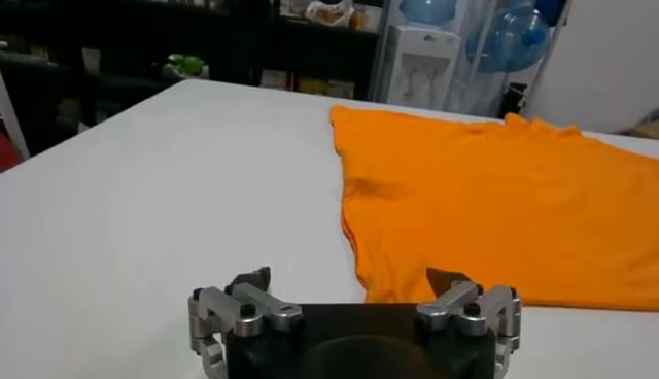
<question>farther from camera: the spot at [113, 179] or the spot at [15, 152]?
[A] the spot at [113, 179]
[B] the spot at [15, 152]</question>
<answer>B</answer>
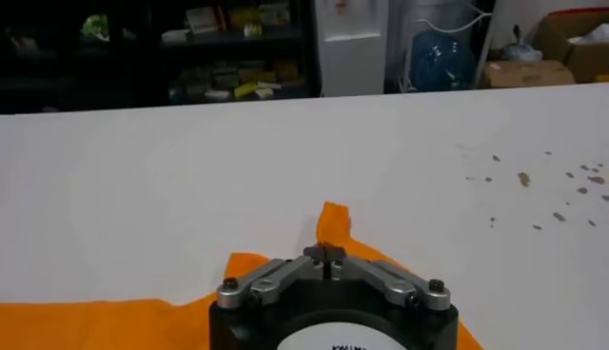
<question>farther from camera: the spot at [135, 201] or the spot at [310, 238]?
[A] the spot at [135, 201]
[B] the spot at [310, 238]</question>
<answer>A</answer>
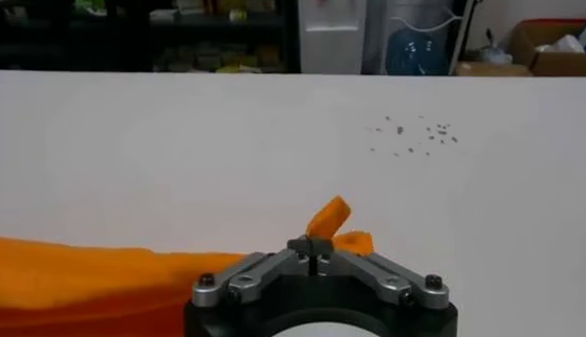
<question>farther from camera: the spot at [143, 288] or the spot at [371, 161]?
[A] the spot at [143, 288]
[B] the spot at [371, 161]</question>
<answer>B</answer>
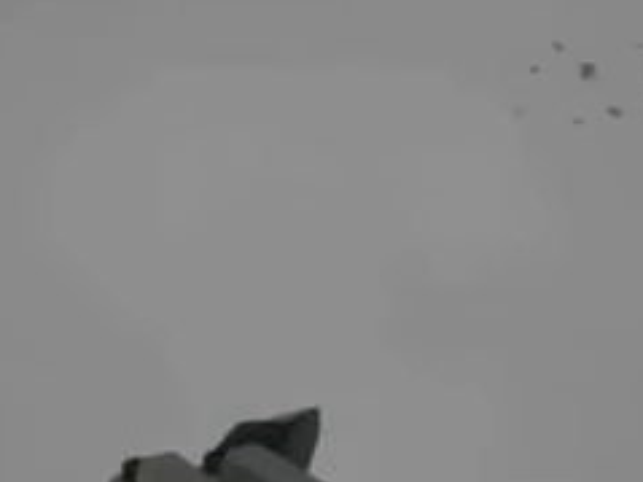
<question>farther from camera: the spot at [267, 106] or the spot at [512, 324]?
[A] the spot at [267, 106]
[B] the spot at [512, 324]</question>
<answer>A</answer>
